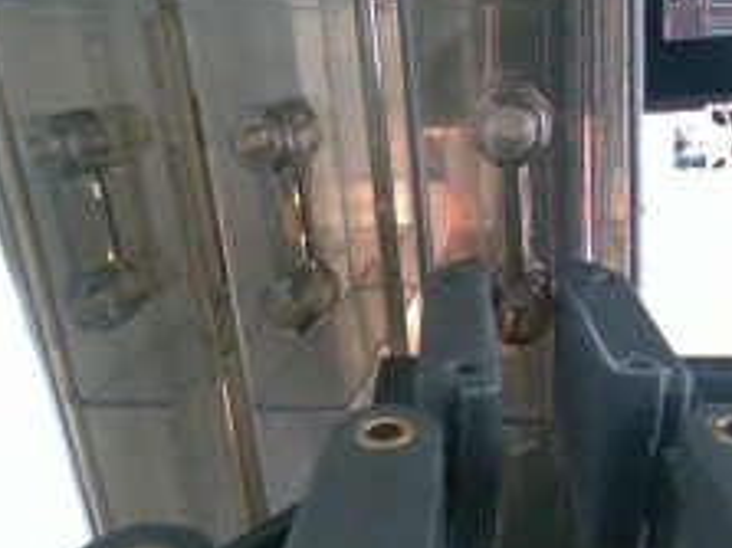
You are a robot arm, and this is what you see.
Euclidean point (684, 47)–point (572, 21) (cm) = 161
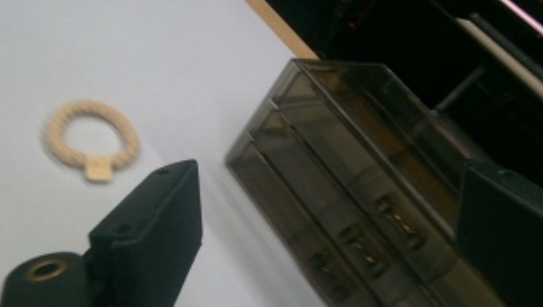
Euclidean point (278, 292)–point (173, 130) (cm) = 14
